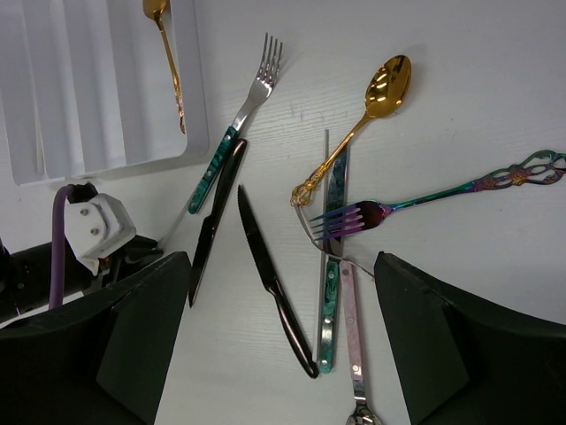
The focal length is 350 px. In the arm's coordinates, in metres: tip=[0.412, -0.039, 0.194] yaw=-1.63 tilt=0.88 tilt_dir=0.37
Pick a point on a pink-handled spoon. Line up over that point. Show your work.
Pink-handled spoon: pixel (351, 328)
Spot straight below the gripper: (376, 218)
Error right in the image ~ -0.022 m
Error up in the image ~ -0.106 m
Image right, in the arm's axes = (cos(yaw), sin(yaw)) = (cos(-1.63), sin(-1.63)) = (-0.059, -0.998)
Image up, in the arm's axes = (-sin(yaw), cos(yaw)) = (0.998, -0.059)
Move = error right * image right + error up * image up = -0.022 * (-0.059, -0.998) + (-0.106) * (0.998, -0.059) = (-0.104, 0.028) m
New position = tip + move = (0.412, -0.039) + (-0.104, 0.028) = (0.308, -0.011) m
Length of the move = sqrt((-0.104)**2 + 0.028**2) = 0.108 m
Lined up to begin with (within 0.02 m)? 0.108 >= 0.02, so no
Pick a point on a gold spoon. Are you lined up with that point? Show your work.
Gold spoon: pixel (165, 41)
Spot straight below the gripper: (376, 218)
Error right in the image ~ -0.240 m
Error up in the image ~ 0.199 m
Image right, in the arm's axes = (cos(yaw), sin(yaw)) = (cos(-1.63), sin(-1.63)) = (-0.059, -0.998)
Image up, in the arm's axes = (-sin(yaw), cos(yaw)) = (0.998, -0.059)
Move = error right * image right + error up * image up = -0.240 * (-0.059, -0.998) + 0.199 * (0.998, -0.059) = (0.213, 0.228) m
New position = tip + move = (0.412, -0.039) + (0.213, 0.228) = (0.625, 0.189) m
Length of the move = sqrt(0.213**2 + 0.228**2) = 0.312 m
Lined up (within 0.02 m)? 0.312 >= 0.02, so no
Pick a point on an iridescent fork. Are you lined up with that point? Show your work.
Iridescent fork: pixel (372, 213)
Spot straight below the gripper: (376, 218)
Error right in the image ~ -0.003 m
Error up in the image ~ 0.005 m
Image right, in the arm's axes = (cos(yaw), sin(yaw)) = (cos(-1.63), sin(-1.63)) = (-0.059, -0.998)
Image up, in the arm's axes = (-sin(yaw), cos(yaw)) = (0.998, -0.059)
Move = error right * image right + error up * image up = -0.003 * (-0.059, -0.998) + 0.005 * (0.998, -0.059) = (0.005, 0.003) m
New position = tip + move = (0.412, -0.039) + (0.005, 0.003) = (0.417, -0.036) m
Length of the move = sqrt(0.005**2 + 0.003**2) = 0.006 m
Lined up (within 0.02 m)? 0.006 < 0.02, so yes
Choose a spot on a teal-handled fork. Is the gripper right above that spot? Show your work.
Teal-handled fork: pixel (232, 134)
Spot straight below the gripper: (376, 218)
Error right in the image ~ -0.151 m
Error up in the image ~ 0.085 m
Image right, in the arm's axes = (cos(yaw), sin(yaw)) = (cos(-1.63), sin(-1.63)) = (-0.059, -0.998)
Image up, in the arm's axes = (-sin(yaw), cos(yaw)) = (0.998, -0.059)
Move = error right * image right + error up * image up = -0.151 * (-0.059, -0.998) + 0.085 * (0.998, -0.059) = (0.094, 0.146) m
New position = tip + move = (0.412, -0.039) + (0.094, 0.146) = (0.506, 0.107) m
Length of the move = sqrt(0.094**2 + 0.146**2) = 0.174 m
Lined up (within 0.02 m)? 0.174 >= 0.02, so no
